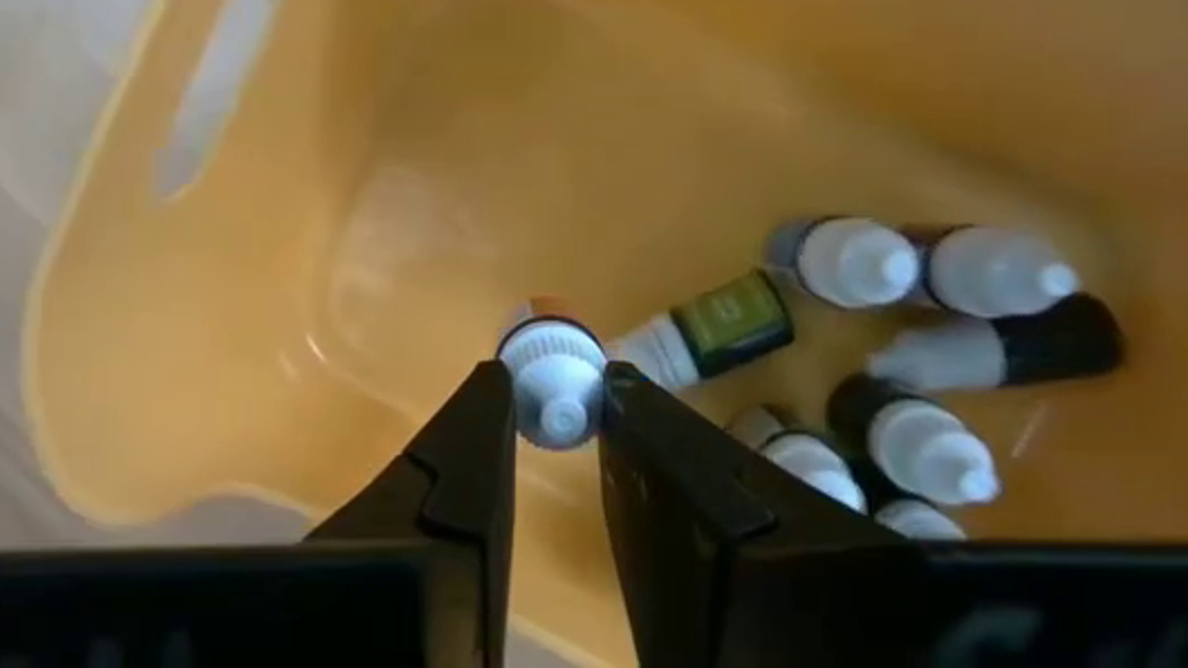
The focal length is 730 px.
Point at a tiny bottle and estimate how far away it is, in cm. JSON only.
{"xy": [846, 256], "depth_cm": 13.7}
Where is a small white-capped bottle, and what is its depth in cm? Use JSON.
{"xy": [1000, 274], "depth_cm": 13.3}
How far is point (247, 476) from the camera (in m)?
0.138
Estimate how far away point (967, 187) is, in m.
0.167
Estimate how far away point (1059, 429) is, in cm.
16.6
